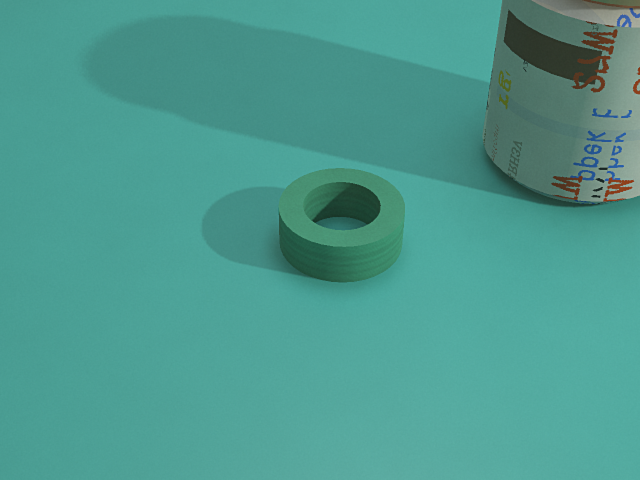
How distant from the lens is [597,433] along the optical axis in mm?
318

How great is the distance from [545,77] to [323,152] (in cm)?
11.3

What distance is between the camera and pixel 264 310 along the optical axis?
0.362 metres

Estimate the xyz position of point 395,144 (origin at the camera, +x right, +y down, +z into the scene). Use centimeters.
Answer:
(3.6, -4.6, 44.9)

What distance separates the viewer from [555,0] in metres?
0.363

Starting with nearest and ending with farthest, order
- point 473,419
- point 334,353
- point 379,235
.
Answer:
point 473,419 < point 334,353 < point 379,235

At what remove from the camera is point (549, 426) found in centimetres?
32.0

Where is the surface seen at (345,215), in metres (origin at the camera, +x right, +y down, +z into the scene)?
(0.011, -0.011, 0.406)

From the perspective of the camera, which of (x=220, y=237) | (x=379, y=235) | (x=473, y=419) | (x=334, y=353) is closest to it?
(x=473, y=419)

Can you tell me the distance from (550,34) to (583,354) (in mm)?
126

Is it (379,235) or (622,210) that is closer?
(379,235)

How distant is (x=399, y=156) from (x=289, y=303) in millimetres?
112

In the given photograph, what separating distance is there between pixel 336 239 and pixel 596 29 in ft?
0.421

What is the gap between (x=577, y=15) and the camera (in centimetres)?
35.8

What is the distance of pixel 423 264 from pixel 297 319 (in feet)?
0.199

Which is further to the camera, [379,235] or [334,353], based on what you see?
[379,235]

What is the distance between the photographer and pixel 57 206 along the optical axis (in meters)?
0.410

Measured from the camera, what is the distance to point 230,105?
0.474 meters

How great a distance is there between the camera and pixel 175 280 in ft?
1.229

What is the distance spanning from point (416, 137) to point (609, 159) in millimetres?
99

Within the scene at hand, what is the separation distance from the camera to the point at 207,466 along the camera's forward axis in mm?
306

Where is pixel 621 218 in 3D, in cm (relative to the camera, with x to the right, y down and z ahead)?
(13.2, -0.9, 40.7)

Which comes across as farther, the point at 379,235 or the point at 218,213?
the point at 218,213
